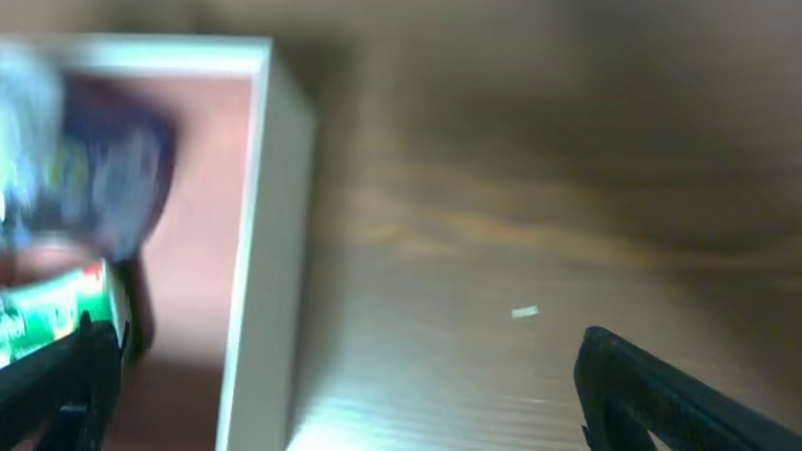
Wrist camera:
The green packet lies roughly 24.1 cm from the fingertips.
